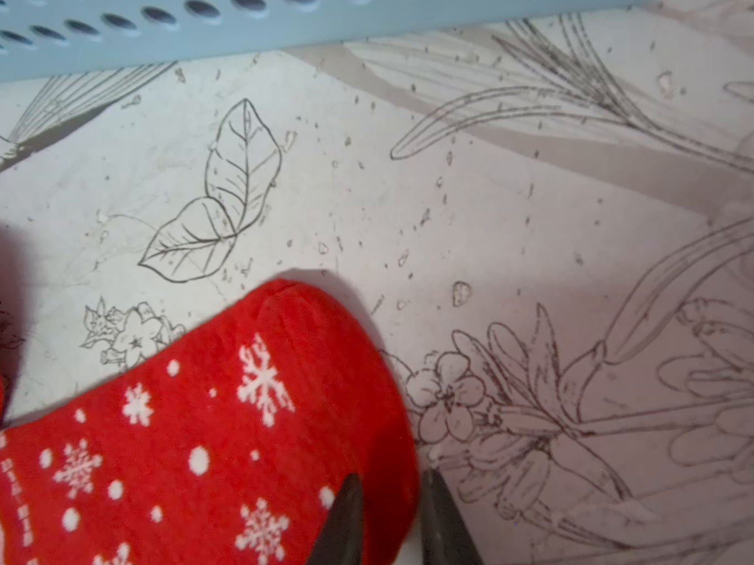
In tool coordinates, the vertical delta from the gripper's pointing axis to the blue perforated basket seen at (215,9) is 10.7 cm up.
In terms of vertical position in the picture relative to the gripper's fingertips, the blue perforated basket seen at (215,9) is further up.
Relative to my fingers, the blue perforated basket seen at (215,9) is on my left.
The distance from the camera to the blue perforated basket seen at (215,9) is 10.5 cm.
